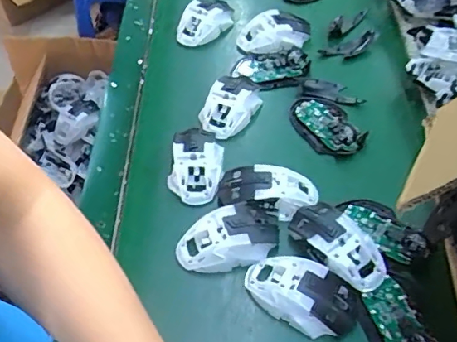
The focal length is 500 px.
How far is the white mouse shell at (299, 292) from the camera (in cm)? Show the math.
Endpoints: (249, 267), (354, 326)
Real size: about 12.5 cm
Apparent size = sqrt((354 - 249)^2 + (326 - 267)^2) = 120 px
Depth = focal length * real size / apparent size = 500 * 12.5 / 120 = 52.1 cm
